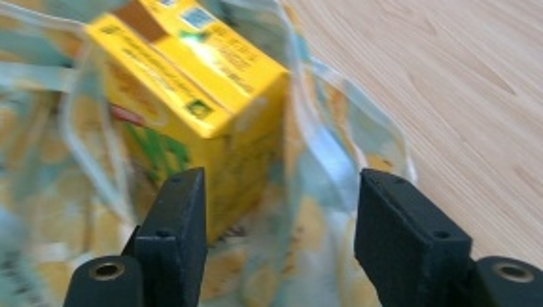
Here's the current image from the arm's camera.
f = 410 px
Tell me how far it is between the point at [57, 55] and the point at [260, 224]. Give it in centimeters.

approximately 14 centimeters

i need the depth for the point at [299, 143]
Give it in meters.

approximately 0.15 meters

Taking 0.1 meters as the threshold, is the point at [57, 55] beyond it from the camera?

yes

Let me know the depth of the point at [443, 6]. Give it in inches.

approximately 13 inches

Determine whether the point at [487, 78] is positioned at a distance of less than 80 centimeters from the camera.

yes

